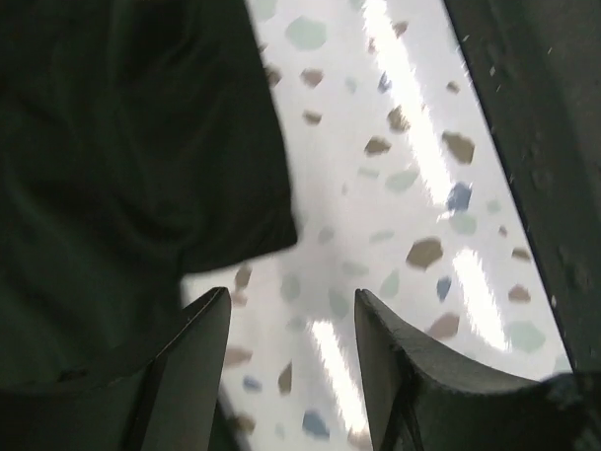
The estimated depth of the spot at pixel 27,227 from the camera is 22.4 centimeters.
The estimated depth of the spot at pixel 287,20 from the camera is 19.9 centimeters.
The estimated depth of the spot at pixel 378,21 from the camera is 19.3 centimeters.
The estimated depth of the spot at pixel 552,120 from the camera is 18.0 centimeters.
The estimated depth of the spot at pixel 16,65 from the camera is 21.6 centimeters.
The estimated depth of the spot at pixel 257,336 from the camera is 21.2 centimeters.
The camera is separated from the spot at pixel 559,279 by 18.6 centimeters.
